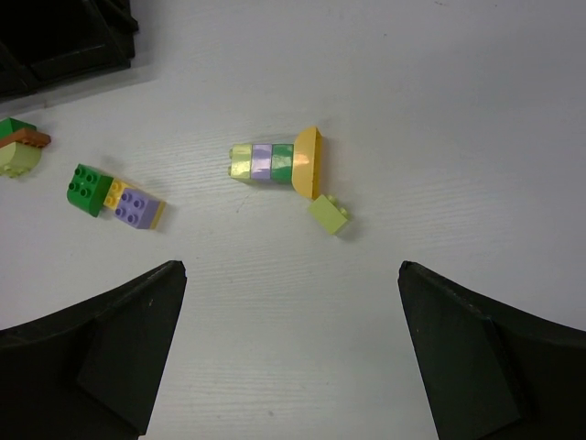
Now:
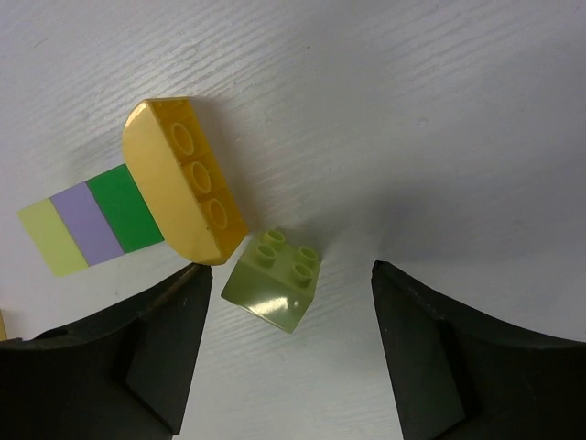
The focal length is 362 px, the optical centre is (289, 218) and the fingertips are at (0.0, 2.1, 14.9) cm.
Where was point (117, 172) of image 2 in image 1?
[287, 147]
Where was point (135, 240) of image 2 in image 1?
[278, 176]
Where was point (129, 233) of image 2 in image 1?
[277, 172]
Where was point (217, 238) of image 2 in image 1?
[312, 192]
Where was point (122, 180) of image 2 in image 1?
[287, 150]
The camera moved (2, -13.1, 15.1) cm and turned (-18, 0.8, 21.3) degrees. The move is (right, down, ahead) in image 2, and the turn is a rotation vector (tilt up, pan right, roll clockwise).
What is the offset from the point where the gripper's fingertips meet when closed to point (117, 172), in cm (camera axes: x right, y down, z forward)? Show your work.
In image 1: (287, 147)
Lens distortion: small
With the camera's turn undone = (287, 147) rotated by (18, -0.8, -21.3) degrees = (230, 27)
Disparity in y = 27 − 172 = -145 px
Pixels from centre = 27 − 218 = -191 px
Depth = (focal length × move down − pixels from centre × move ahead) ÷ disparity = (362 × (-13.1) − (-191) × 15.1) ÷ (-145) = (-4742.2 − (-2884.1)) ÷ (-145) = -1858.1 ÷ (-145) = 12.8 cm
Right of the camera = (x − centre x) × depth ÷ focal length = (117 − 289) × 12.8 ÷ 362 = -6.1 cm
Down from the camera = (y − centre y) × depth ÷ focal length = (172 − 218) × 12.8 ÷ 362 = -1.6 cm
Offset = (right, down, depth) − fingertips = (-6.1, -1.6, 12.8) − (0.0, 2.1, 14.9) = (-6.1, -3.7, -2.1) cm
Between the fingers? no
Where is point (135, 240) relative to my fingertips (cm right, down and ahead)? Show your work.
In image 1: (278, 176)
Lens distortion: small
With the camera's turn undone = (278, 176) rotated by (18, -0.8, -21.3) degrees = (234, 64)
Disparity in y = 64 − 240 = -176 px
Pixels from centre = 64 − 218 = -154 px
Depth = (focal length × move down − pixels from centre × move ahead) ÷ disparity = (362 × (-13.1) − (-154) × 15.1) ÷ (-176) = (-4742.2 − (-2325.4)) ÷ (-176) = -2416.8 ÷ (-176) = 13.7 cm
Right of the camera = (x − centre x) × depth ÷ focal length = (135 − 289) × 13.7 ÷ 362 = -5.8 cm
Down from the camera = (y − centre y) × depth ÷ focal length = (240 − 218) × 13.7 ÷ 362 = 0.8 cm
Offset = (right, down, depth) − fingertips = (-5.8, 0.8, 13.7) − (0.0, 2.1, 14.9) = (-5.8, -1.3, -1.2) cm
Between the fingers? no
